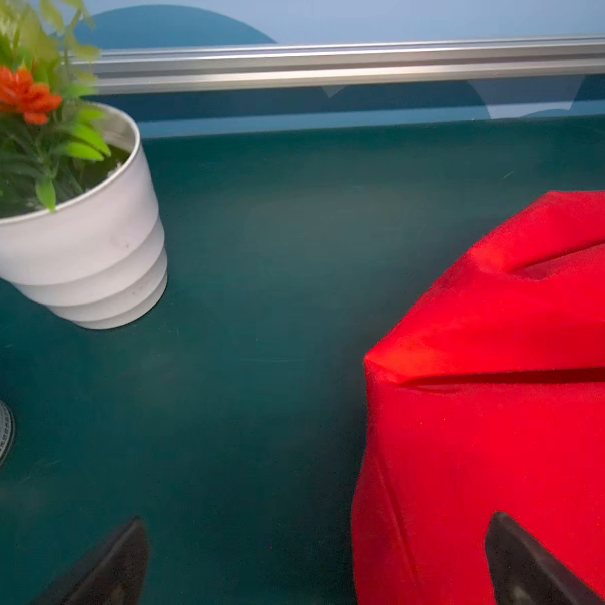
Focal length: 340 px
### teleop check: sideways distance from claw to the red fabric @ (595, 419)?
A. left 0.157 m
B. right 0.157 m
B

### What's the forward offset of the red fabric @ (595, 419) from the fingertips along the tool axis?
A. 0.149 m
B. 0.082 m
B

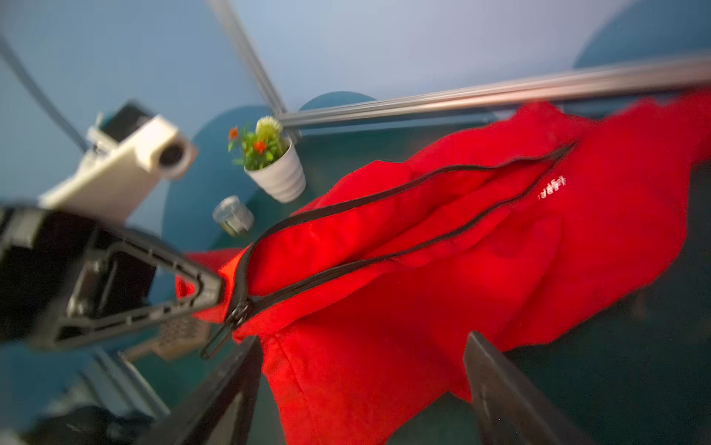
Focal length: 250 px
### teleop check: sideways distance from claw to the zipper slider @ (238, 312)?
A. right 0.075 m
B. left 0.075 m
B

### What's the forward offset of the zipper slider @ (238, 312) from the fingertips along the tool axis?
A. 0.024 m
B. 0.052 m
B

